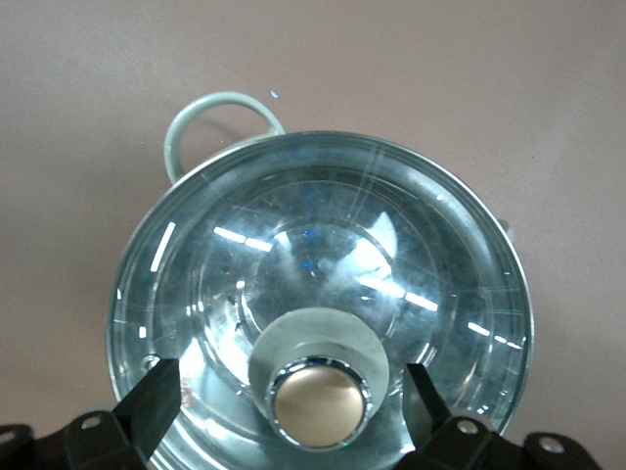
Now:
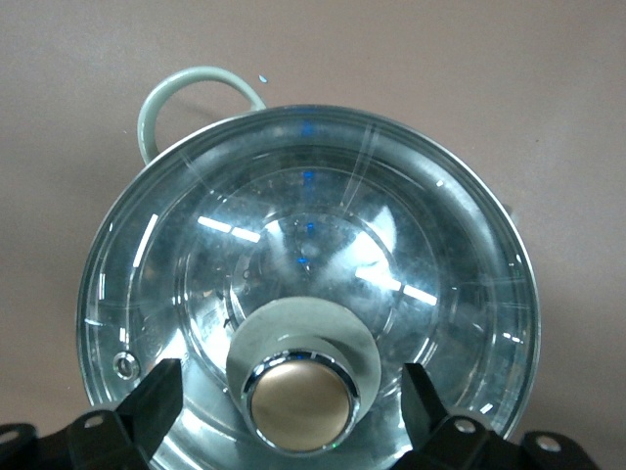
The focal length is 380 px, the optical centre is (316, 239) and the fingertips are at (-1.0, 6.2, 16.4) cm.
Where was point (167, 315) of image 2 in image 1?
[184, 319]
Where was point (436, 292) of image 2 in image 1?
[437, 299]
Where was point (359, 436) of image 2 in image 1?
[367, 434]
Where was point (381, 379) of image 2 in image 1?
[389, 382]
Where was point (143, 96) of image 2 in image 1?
[160, 110]
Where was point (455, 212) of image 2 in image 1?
[457, 230]
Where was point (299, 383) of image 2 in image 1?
[317, 386]
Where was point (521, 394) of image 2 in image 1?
[515, 396]
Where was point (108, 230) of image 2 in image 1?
[137, 243]
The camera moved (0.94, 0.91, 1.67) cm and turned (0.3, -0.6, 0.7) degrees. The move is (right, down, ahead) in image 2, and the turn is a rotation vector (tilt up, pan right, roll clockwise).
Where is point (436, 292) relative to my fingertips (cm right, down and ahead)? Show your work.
In image 1: (437, 299)
Lens distortion: small
With the camera's turn undone = (437, 299) rotated by (-0.3, 0.6, -0.7) degrees = (442, 300)
Shift in y = 300 - 292 = 8 px, too small to triangulate
Depth by eye ≈ 21.7 cm
Right of the camera = (x - centre x) × depth / focal length = (436 - 316) × 21.7 / 380 = 6.9 cm
Down from the camera = (y - centre y) × depth / focal length = (292 - 239) × 21.7 / 380 = 3.0 cm
From the fingertips = (right, down, depth) - fingertips = (6.9, 3.0, 21.7) - (-1.0, 6.2, 16.4) = (7.9, -3.2, 5.3) cm
If I closed now, would that point be between the fingertips? no
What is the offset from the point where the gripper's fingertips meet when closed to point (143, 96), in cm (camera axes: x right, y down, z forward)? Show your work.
In image 1: (160, 110)
Lens distortion: small
With the camera's turn undone = (160, 110) rotated by (-0.3, 0.6, -0.7) degrees = (163, 115)
Shift in x = 163 - 143 = 20 px
Pixels from centre = 163 - 316 = -153 px
Depth = (focal length × move right - pixels from centre × move ahead) / shift = (380 × 0.94 - (-153) × 1.67) / 20 = (357.2 - (-255.51)) / 20 = 612.71 / 20 = 30.6 cm
Right of the camera = (x - centre x) × depth / focal length = (143 - 316) × 30.6 / 380 = -13.9 cm
Down from the camera = (y - centre y) × depth / focal length = (96 - 239) × 30.6 / 380 = -11.5 cm
From the fingertips = (right, down, depth) - fingertips = (-13.9, -11.5, 30.6) - (-1.0, 6.2, 16.4) = (-12.9, -17.7, 14.2) cm
If I closed now, would that point be between the fingertips? no
